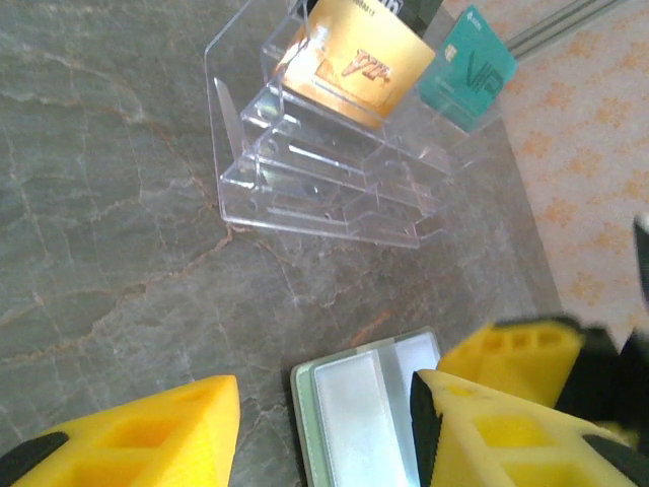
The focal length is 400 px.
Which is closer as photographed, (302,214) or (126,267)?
(126,267)

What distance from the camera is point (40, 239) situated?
0.139m

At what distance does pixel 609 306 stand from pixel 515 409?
0.734 metres

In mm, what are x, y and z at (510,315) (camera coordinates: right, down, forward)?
(224, 83, 466)

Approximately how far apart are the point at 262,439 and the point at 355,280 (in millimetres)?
119

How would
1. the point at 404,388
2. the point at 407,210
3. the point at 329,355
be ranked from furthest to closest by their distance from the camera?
the point at 407,210
the point at 404,388
the point at 329,355

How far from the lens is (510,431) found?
7.0 cm

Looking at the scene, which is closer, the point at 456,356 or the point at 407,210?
the point at 456,356

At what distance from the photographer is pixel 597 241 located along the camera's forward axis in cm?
67.4

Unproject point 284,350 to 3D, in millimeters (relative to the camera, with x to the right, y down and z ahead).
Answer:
(-18, 55, 205)

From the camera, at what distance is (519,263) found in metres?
0.556

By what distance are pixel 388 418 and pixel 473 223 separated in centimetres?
29.6

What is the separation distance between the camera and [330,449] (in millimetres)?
198

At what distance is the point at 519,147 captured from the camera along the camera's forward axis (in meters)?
0.784

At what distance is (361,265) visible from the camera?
277 millimetres

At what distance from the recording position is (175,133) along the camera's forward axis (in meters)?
0.195

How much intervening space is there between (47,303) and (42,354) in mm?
17
